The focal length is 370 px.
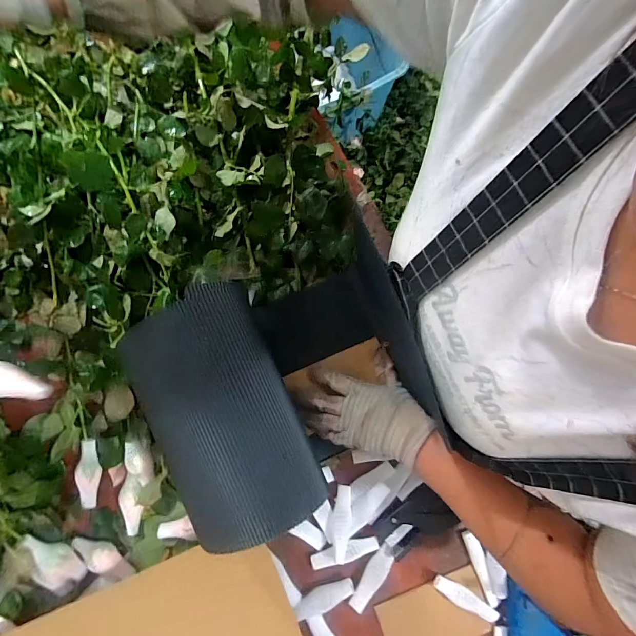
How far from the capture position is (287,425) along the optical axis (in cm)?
35.7

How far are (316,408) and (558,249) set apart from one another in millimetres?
306

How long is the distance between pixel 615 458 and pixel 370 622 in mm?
417

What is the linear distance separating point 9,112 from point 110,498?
585 mm

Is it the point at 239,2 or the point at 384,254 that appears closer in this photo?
the point at 239,2

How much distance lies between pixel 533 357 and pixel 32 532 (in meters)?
0.55

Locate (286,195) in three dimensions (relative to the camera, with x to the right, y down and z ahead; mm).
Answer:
(-43, -170, 508)

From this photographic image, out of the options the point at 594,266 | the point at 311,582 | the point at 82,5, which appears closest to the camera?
the point at 594,266

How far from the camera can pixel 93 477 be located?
479 millimetres

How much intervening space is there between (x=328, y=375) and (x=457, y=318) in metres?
0.21

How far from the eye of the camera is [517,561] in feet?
1.09

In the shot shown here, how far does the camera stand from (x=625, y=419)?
200mm

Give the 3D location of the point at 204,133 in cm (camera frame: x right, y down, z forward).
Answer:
(-16.0, -26.0, 51.7)

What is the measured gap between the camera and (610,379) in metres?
0.20

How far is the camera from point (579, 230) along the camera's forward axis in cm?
19.3

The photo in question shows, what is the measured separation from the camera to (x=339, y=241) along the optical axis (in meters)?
0.50

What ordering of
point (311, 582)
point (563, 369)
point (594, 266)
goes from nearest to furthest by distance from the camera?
1. point (594, 266)
2. point (563, 369)
3. point (311, 582)

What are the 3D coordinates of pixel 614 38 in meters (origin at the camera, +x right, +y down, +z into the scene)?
(0.132, -0.125, 0.164)

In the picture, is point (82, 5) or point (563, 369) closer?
point (563, 369)

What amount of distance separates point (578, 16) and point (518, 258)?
0.11m

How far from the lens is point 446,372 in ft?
0.95

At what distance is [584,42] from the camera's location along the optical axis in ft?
0.56

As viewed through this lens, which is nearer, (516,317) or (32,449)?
(516,317)
